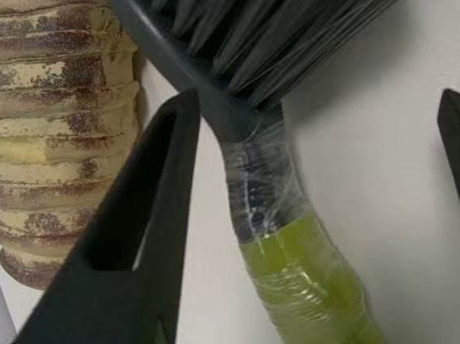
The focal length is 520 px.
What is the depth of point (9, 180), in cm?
18.8
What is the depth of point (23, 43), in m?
0.177
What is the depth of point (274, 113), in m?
0.154
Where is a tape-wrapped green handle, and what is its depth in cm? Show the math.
Position in the image: (301, 274)
Endpoints: (261, 299), (343, 258)
Apparent size = sqrt((343 - 261)^2 + (299 - 258)^2) = 92 px
Physical size ≈ 2.8 cm
Distance from the camera = focal length * physical size / apparent size = 520 * 2.8 / 92 = 15.8 cm
